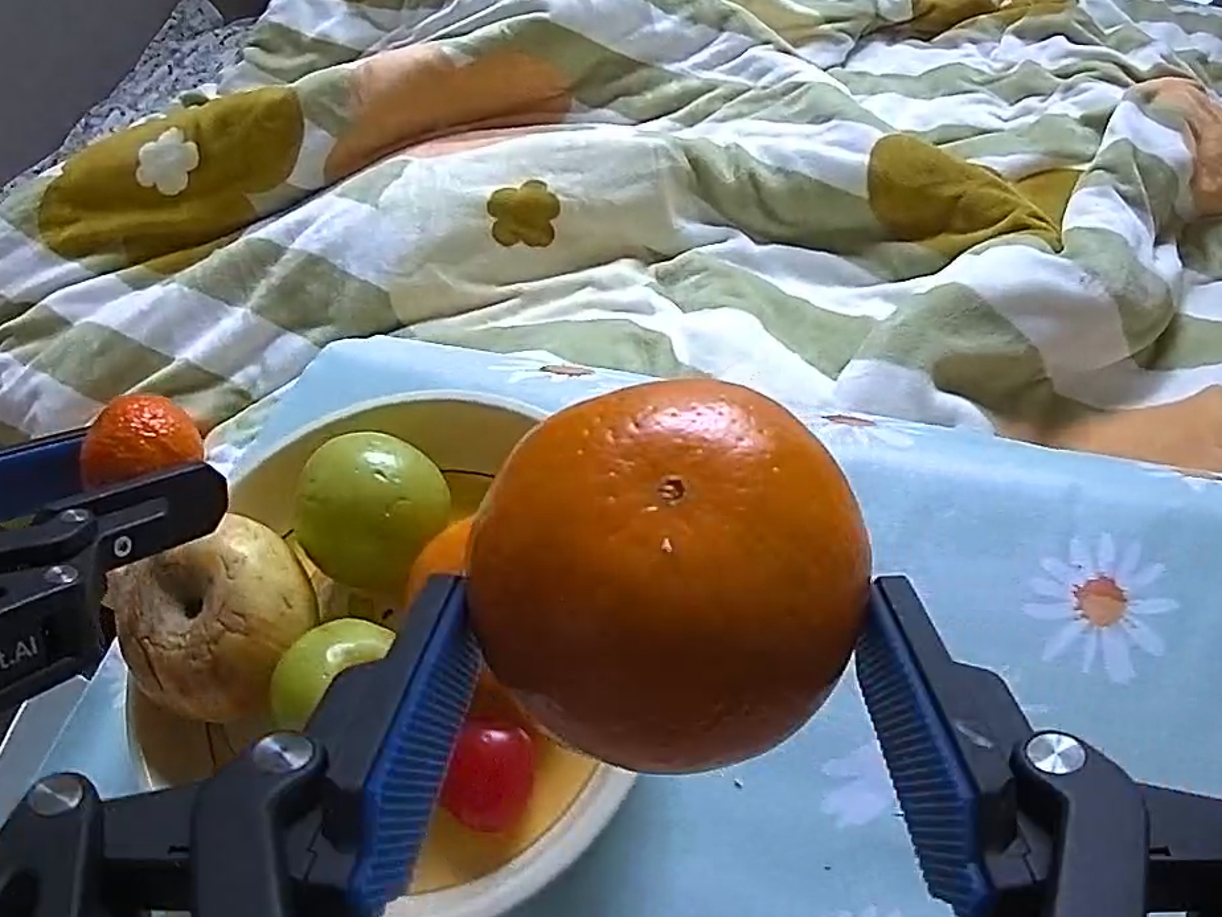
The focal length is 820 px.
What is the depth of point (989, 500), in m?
0.27
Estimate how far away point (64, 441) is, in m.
0.18
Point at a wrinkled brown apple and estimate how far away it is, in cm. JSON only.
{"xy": [208, 617], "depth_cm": 21.6}
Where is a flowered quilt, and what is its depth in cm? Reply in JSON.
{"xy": [817, 163], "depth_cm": 65.4}
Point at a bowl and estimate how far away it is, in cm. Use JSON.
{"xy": [458, 432], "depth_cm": 29.7}
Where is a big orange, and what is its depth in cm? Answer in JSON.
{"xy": [671, 557], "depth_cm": 9.4}
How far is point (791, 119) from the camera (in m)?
0.71
